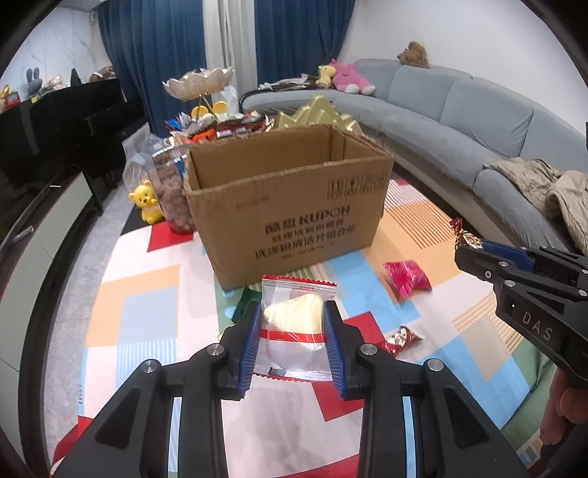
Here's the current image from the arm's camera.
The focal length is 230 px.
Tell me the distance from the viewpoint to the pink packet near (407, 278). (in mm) 256
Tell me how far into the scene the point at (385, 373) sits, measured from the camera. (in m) 0.061
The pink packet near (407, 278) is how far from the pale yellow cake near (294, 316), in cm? 20.2
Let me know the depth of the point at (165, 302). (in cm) 27.9
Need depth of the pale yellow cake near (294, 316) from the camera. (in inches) 4.5
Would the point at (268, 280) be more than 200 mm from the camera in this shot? No.
